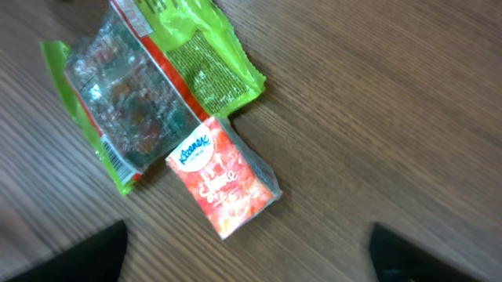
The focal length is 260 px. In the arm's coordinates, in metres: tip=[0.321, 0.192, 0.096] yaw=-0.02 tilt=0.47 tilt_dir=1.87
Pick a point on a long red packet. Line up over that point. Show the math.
Long red packet: at (229, 179)
Spot straight below the gripper: (266, 194)
Error right in the picture ≈ -0.025 m
Error up in the picture ≈ 0.009 m
Picture right, in the arm's axes = (cos(yaw), sin(yaw)) = (cos(-0.02), sin(-0.02)) = (1.000, -0.020)
Picture up, in the arm's axes = (-sin(yaw), cos(yaw)) = (0.020, 1.000)
Move = error right * picture right + error up * picture up = -0.025 * (1.000, -0.020) + 0.009 * (0.020, 1.000) = (-0.025, 0.009) m
Target = tip + move = (0.321, 0.192) + (-0.025, 0.009) = (0.296, 0.201) m
Distance to move = sqrt((-0.025)^2 + 0.009^2) = 0.027 m
Lined up to begin with (within 0.02 m)? 0.027 >= 0.02, so no
